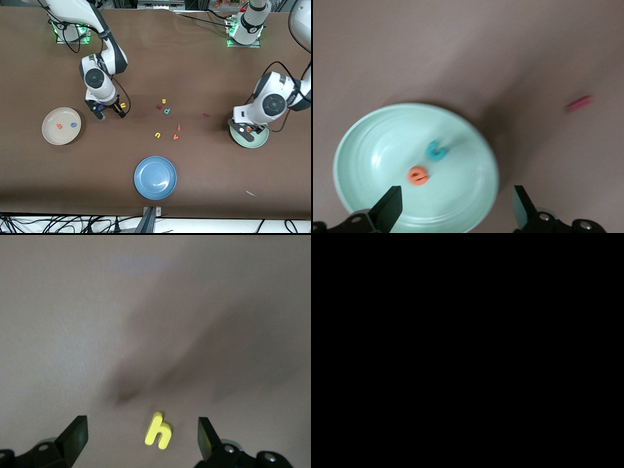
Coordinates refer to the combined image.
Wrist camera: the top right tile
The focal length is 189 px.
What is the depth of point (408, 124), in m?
0.224
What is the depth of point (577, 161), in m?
0.249
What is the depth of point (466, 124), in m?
0.208
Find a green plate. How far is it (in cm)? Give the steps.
Position in the image: (376, 145)
Endpoints: (333, 168), (497, 168)
Apparent size = 497 - 333 = 164 px
True size ≈ 19.2 cm
Depth = focal length · true size / apparent size = 189 · 19.2 / 164 = 22.1 cm
